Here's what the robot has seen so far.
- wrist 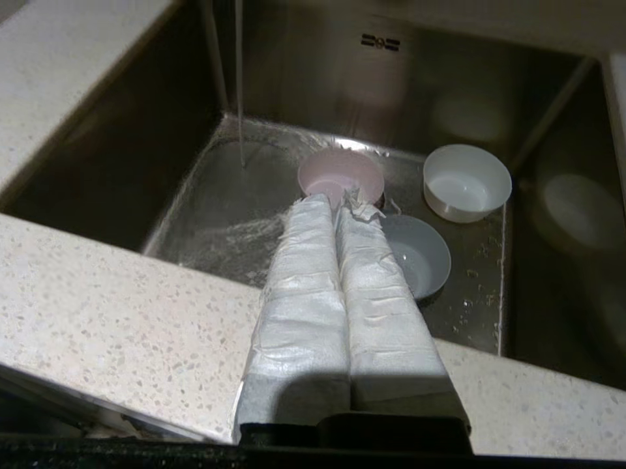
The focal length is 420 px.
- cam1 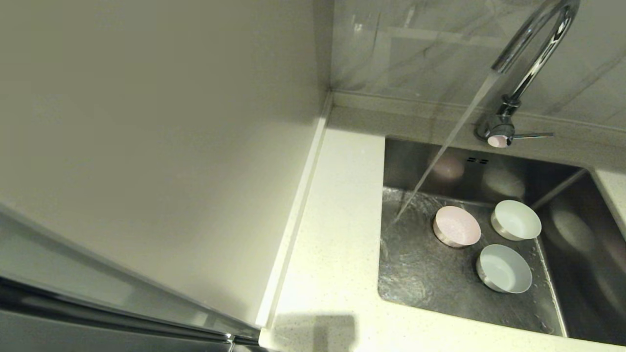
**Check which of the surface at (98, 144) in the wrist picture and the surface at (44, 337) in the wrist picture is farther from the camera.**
The surface at (98, 144) in the wrist picture sits farther back.

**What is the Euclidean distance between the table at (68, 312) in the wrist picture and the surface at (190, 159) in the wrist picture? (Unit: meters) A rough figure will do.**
approx 0.39 metres

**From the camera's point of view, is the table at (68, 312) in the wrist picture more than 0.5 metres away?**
No

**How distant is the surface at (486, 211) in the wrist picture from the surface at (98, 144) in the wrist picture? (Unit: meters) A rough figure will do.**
Looks like 0.48 metres.

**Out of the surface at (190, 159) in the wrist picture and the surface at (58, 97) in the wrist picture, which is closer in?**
Pretty sure it's the surface at (58, 97) in the wrist picture.

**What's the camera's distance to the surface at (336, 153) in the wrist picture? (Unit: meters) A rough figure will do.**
Approximately 0.62 metres.

